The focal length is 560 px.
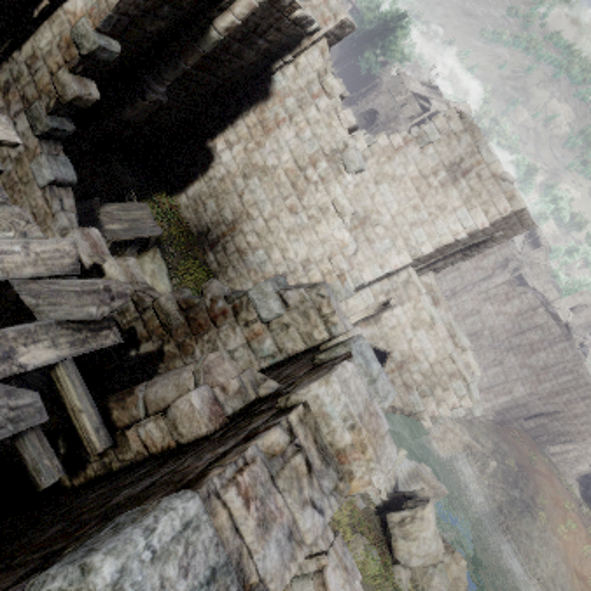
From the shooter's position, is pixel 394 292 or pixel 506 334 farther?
pixel 506 334

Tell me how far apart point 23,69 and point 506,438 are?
47.8 meters

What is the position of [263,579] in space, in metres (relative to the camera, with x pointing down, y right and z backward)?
(1.31, -0.17, -2.68)

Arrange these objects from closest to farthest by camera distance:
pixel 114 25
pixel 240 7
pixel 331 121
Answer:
pixel 114 25
pixel 240 7
pixel 331 121

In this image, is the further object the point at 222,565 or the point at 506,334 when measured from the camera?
the point at 506,334

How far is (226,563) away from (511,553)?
4474cm

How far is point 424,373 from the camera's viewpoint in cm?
2357

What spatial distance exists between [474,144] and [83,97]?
1536cm

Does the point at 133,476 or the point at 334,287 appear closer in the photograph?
the point at 133,476

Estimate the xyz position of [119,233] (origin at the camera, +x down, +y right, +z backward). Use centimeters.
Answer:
(-183, -513, -1556)

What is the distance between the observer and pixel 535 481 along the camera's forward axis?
48.5 metres

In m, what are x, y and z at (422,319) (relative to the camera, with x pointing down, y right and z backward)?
(0.85, 4.81, -23.62)

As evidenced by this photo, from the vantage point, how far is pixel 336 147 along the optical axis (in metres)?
18.5

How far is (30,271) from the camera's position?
4.61m

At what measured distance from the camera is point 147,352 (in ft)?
35.8

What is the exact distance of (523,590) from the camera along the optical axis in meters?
40.3

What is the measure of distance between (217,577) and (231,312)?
810 cm

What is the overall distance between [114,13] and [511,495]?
44883 millimetres

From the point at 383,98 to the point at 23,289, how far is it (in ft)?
231

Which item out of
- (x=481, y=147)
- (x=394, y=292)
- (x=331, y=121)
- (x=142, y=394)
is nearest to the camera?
(x=142, y=394)

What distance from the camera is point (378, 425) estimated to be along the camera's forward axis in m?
4.24

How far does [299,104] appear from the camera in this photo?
1871 cm

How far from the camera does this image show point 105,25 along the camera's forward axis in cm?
1060
